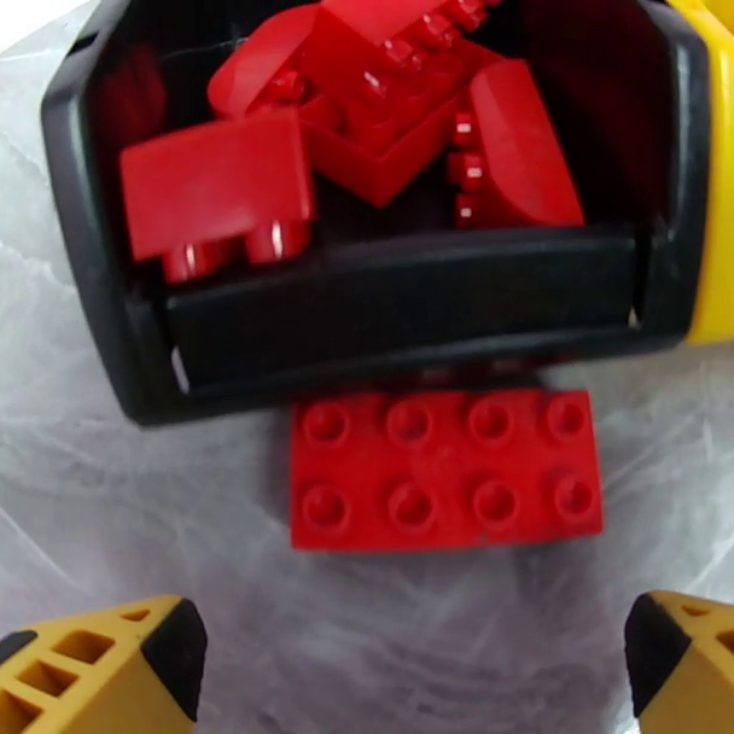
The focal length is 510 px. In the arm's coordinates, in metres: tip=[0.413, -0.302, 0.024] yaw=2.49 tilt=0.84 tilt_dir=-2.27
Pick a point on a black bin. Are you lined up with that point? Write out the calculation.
Black bin: pixel (408, 302)
Where the gripper would land if it went straight down: (422, 617)
Gap right in the picture ~ -0.004 m
Gap up in the picture ~ 0.057 m
Picture right, in the arm's axes = (cos(yaw), sin(yaw)) = (cos(2.49), sin(2.49)) = (-0.795, 0.606)
Picture up, in the arm's axes = (-sin(yaw), cos(yaw)) = (-0.606, -0.795)
Move = gap right * picture right + gap up * picture up = -0.004 * (-0.795, 0.606) + 0.057 * (-0.606, -0.795) = (-0.031, -0.048) m
Goal = tip + move = (0.413, -0.302) + (-0.031, -0.048) = (0.382, -0.350) m
Length of the move = sqrt((-0.031)**2 + (-0.048)**2) = 0.057 m
Lined up (within 0.02 m)? 0.057 >= 0.02, so no
